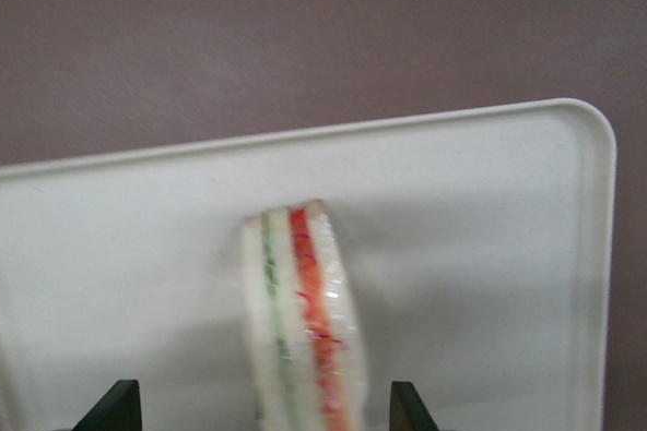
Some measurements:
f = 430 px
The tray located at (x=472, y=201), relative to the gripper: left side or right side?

Right.

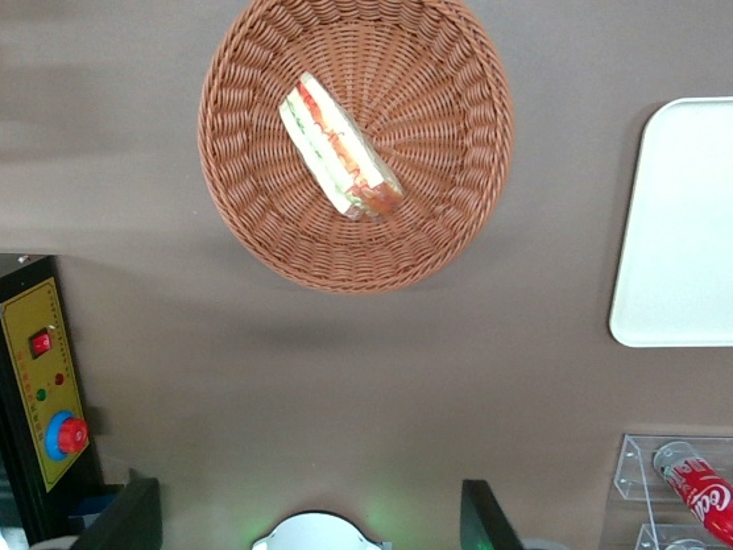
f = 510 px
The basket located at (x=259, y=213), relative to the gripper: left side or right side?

Left.

